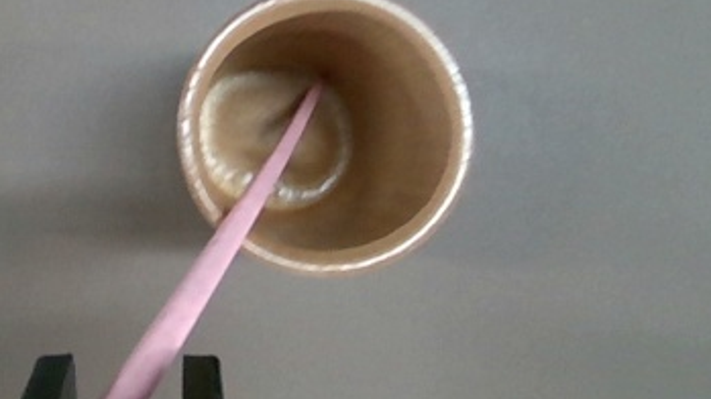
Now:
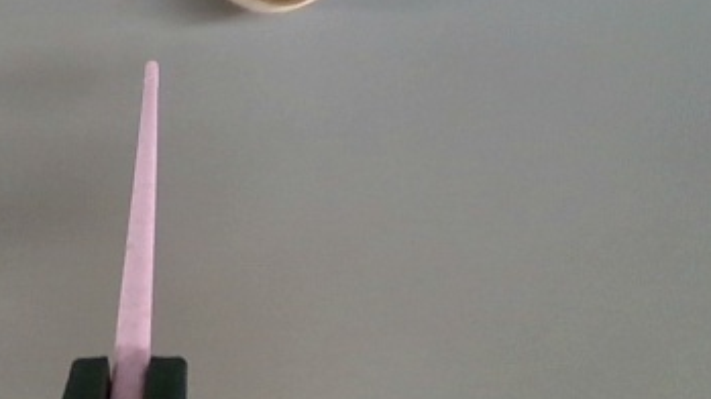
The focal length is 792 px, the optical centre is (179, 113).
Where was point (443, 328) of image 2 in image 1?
out of view
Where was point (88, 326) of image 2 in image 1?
out of view
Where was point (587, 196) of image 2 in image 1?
out of view
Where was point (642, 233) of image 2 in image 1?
out of view
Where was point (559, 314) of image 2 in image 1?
out of view
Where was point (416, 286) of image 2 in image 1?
out of view
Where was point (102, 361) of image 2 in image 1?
on the gripper
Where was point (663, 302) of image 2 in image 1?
out of view
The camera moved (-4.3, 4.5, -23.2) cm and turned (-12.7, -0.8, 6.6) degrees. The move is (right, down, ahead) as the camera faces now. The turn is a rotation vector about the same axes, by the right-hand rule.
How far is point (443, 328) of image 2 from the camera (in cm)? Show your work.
In image 1: out of view, so can't triangulate
Estimated depth ≈ 61.9 cm
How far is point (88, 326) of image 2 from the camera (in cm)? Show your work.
In image 1: out of view, so can't triangulate
Estimated depth ≈ 62.2 cm
